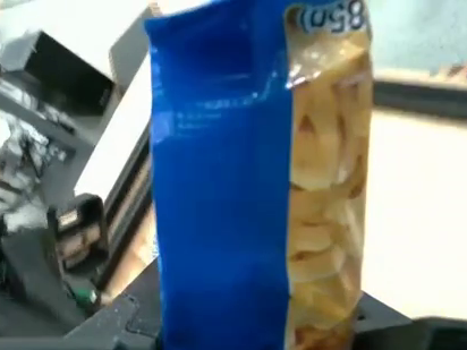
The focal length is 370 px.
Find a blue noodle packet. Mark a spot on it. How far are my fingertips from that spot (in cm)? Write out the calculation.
Where the fingertips would meet: pixel (219, 267), depth ≈ 10.9 cm
Blue noodle packet: pixel (264, 83), depth ≈ 5.3 cm
Forward = object depth − fingertip depth = 5.3 − 10.9 = -5.6 cm
Right of the fingertips ≈ 0.1 cm
Down from the fingertips ≈ -3.6 cm
Distance = √(forward² + right² + down²) = √((-5.6)² + 0.1² + (-3.6)²) = 6.7 cm
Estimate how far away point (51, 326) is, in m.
0.160
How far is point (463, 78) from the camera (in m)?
0.275
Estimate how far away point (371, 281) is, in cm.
27.7
